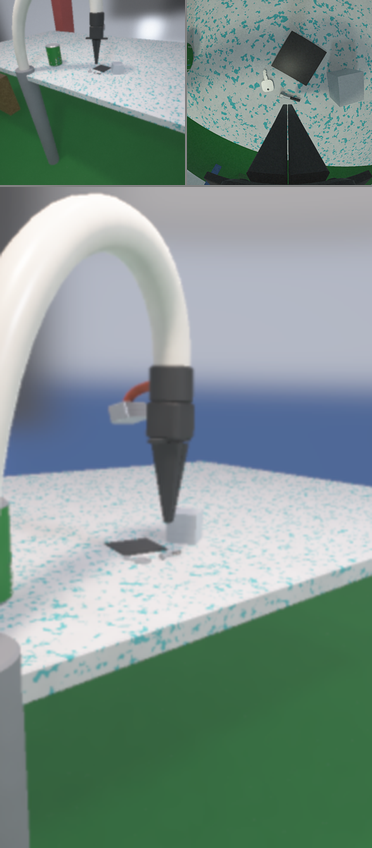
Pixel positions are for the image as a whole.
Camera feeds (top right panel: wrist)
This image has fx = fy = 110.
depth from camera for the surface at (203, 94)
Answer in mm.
210 millimetres

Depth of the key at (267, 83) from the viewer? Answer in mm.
186 millimetres

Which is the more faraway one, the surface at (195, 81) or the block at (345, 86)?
the surface at (195, 81)

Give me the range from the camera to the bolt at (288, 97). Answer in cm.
18.6 centimetres

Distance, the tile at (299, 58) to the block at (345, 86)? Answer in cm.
8.7 centimetres

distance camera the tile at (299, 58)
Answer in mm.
169 millimetres

